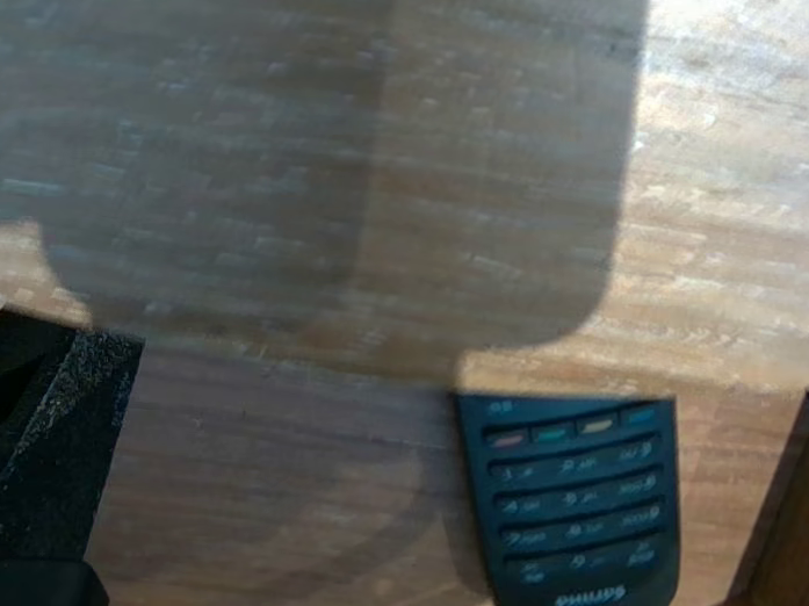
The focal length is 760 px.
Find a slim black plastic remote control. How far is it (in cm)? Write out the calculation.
Pixel: (576, 505)
Opposite edges: (474, 515), (677, 509)
Size in the image = sqrt((677 - 474)^2 + (515 - 509)^2) = 203 px
True size: about 4.7 cm
Distance = focal length * true size / size in the image = 760 * 4.7 / 203 = 17.6 cm
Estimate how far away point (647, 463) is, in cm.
16.9
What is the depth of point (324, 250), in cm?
6.4
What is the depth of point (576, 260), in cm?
6.5
